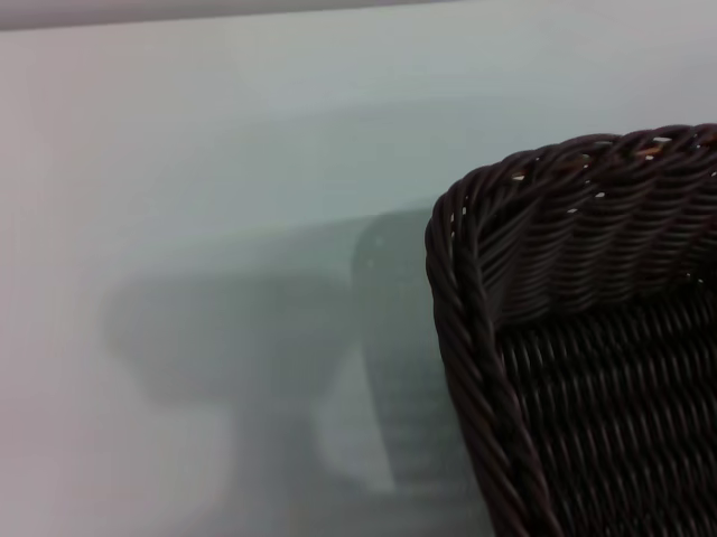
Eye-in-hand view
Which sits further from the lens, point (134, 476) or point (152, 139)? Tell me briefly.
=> Ranking point (152, 139) and point (134, 476) by depth, the farther comes out as point (152, 139).
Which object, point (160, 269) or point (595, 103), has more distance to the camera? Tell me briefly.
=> Of point (160, 269) and point (595, 103), the one sitting further away is point (595, 103).
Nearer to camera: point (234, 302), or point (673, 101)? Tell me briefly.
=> The nearer to the camera, of point (234, 302) and point (673, 101), is point (234, 302).
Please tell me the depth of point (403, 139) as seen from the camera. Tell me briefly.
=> The distance between the lens and point (403, 139) is 13.7 inches.
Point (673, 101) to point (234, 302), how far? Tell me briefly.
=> As the crow flies, point (673, 101) to point (234, 302) is 10.8 inches.
